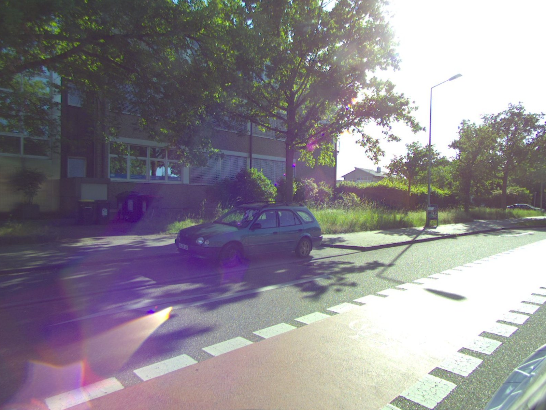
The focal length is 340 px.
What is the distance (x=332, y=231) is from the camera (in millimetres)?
15018

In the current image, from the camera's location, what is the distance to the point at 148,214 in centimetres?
1328

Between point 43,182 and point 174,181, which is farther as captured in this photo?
point 174,181

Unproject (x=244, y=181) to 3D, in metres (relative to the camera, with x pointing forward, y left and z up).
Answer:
(17.99, 1.55, 1.19)

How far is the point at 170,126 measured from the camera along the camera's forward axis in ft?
32.9

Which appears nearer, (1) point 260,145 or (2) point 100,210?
(2) point 100,210

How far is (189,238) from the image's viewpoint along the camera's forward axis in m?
7.66

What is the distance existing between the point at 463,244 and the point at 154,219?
12031 mm

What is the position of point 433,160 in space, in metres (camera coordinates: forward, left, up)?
(22.78, -10.48, 2.83)

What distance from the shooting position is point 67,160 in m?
17.5

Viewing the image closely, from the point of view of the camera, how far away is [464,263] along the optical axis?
882cm

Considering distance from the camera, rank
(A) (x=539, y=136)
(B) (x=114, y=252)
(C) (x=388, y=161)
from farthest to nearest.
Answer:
(A) (x=539, y=136)
(C) (x=388, y=161)
(B) (x=114, y=252)

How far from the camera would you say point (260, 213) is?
9.64m

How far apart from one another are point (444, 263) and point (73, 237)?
33.8ft

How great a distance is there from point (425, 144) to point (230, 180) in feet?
47.9

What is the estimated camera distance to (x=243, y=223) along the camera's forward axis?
26.8 ft

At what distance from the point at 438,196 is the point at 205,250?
1256 inches

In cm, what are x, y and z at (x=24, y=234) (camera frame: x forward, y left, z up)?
(860, 659, -75)

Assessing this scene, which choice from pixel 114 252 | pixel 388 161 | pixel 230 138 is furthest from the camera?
pixel 388 161

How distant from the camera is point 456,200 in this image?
3845cm

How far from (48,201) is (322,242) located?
13644 millimetres

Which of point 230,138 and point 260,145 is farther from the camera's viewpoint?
point 260,145

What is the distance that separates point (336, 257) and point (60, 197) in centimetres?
1435
